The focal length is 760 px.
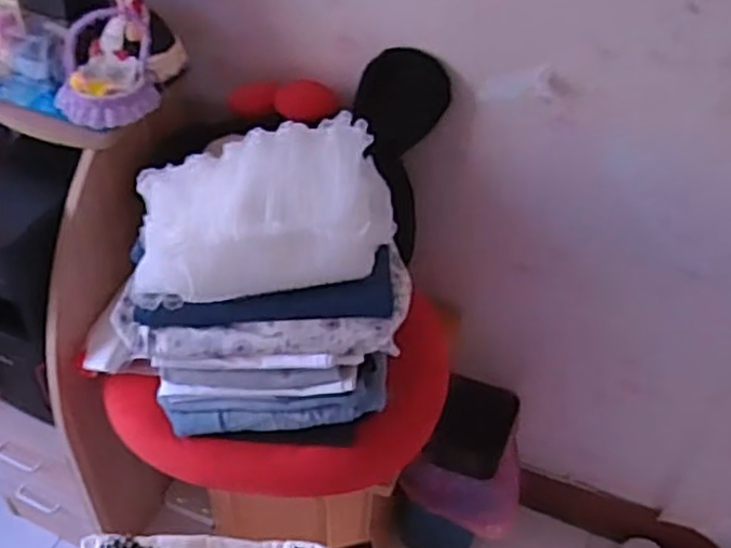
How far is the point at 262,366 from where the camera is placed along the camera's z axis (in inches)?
38.49

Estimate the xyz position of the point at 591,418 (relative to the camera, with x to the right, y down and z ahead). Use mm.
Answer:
(407, 274, 1489)

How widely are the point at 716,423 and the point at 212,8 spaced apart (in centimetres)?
107.9

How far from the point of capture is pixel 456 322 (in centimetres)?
145.2

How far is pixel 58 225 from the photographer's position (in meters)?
1.072

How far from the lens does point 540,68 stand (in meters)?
1.126

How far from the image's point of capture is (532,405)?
1522 mm

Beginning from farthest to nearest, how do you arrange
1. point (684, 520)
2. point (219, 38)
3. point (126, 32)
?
point (684, 520) → point (219, 38) → point (126, 32)

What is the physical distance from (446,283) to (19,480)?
956 mm

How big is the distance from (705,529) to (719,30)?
930mm

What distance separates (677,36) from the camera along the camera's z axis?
3.457 ft

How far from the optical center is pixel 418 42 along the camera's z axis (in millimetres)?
1168

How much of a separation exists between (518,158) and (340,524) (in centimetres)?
68.4

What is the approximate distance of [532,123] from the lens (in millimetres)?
1183

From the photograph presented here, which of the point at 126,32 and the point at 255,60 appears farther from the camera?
the point at 255,60

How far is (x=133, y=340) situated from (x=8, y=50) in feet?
1.803

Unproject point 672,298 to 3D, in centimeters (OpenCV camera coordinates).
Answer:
(46.1, 4.4, 128.1)

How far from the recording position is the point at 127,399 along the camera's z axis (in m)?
1.152

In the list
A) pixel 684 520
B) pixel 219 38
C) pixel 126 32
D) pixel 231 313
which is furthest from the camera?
pixel 684 520

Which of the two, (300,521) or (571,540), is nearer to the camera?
(300,521)

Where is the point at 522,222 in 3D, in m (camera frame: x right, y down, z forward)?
(0.241, -0.078, 1.303)

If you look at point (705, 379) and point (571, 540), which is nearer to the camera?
point (705, 379)

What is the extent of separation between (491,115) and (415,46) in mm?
152
